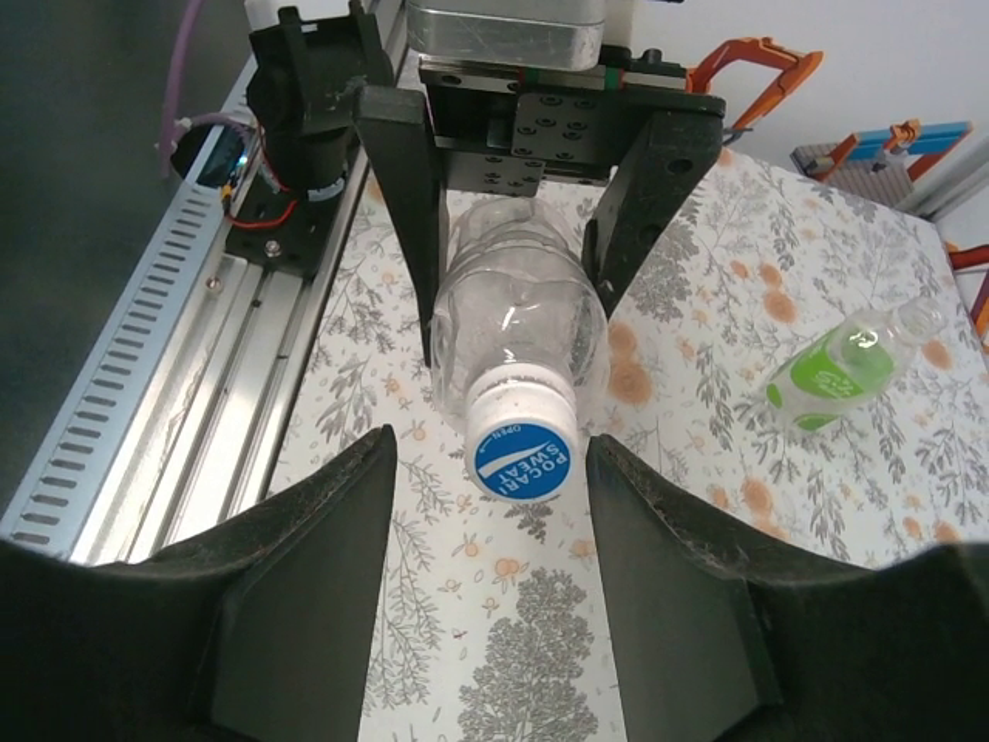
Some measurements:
Suppose the bottle at pixel (850, 367) and the cap at pixel (523, 441) swapped positions. From the camera's view, which side of the bottle at pixel (850, 367) would the cap at pixel (523, 441) sit on, left or right? right
Suppose the robot spins its wrist half a turn around the camera's viewing axis. Would the cap at pixel (523, 441) then appear right or left of the bottle at pixel (850, 367)? right
If the cap at pixel (523, 441) were laid flat and centered on top of the bottle at pixel (850, 367), would it overhang the edges? no
